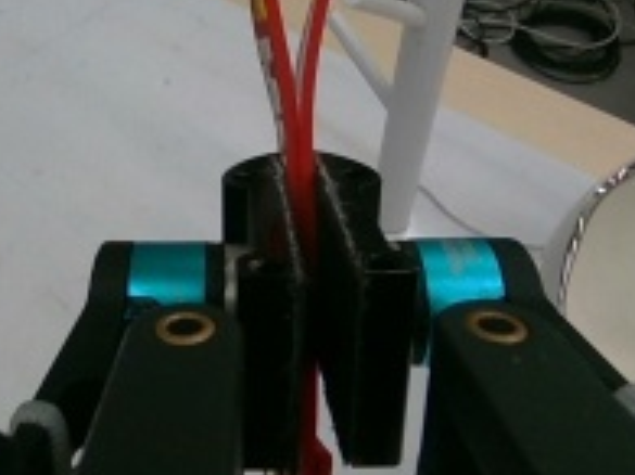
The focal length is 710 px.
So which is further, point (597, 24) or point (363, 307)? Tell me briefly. Point (597, 24), I'd say.
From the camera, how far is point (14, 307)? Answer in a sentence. I'd estimate 32.1 centimeters.
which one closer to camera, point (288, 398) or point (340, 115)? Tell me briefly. Going with point (288, 398).
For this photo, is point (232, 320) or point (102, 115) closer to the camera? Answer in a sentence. Point (232, 320) is closer to the camera.
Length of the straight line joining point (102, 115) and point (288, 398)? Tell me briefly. ~35.8 centimeters
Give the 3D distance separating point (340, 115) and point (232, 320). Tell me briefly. approx 35.4 centimeters
